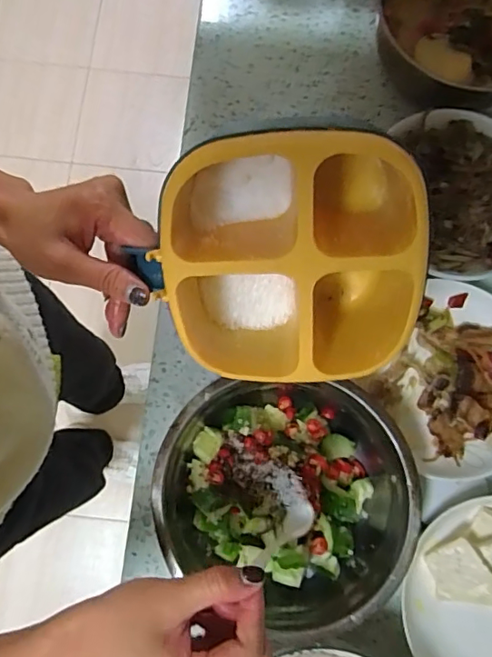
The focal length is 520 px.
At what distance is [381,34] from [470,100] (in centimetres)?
11.1

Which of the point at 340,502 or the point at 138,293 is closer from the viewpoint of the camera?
the point at 138,293

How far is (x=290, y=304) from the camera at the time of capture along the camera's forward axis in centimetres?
34.1

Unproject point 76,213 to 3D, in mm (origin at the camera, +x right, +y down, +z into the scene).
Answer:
(-95, -65, 284)

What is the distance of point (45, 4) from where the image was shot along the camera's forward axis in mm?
1466

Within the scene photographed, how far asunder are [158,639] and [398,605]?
26.4cm

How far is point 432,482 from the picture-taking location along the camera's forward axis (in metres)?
0.447

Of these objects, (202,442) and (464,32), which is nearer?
(202,442)

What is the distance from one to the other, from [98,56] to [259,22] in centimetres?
109.2

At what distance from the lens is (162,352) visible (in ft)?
1.586

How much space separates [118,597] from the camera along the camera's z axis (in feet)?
0.920

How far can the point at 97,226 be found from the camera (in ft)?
0.932

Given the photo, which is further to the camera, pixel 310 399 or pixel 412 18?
pixel 412 18

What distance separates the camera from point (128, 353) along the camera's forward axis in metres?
1.214

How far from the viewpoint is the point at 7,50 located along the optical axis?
1447 mm

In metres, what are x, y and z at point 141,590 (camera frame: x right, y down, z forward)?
(-0.058, 0.142, 0.281)

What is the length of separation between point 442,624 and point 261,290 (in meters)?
0.326

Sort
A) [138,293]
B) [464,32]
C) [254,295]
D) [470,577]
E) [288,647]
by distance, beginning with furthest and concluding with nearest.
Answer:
[464,32]
[470,577]
[288,647]
[254,295]
[138,293]

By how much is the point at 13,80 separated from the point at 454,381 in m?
1.522

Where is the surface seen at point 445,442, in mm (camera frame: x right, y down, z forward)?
(172, 99, 462)

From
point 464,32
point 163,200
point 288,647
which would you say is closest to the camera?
point 163,200

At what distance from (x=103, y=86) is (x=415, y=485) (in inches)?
56.90

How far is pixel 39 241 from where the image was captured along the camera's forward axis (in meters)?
0.286
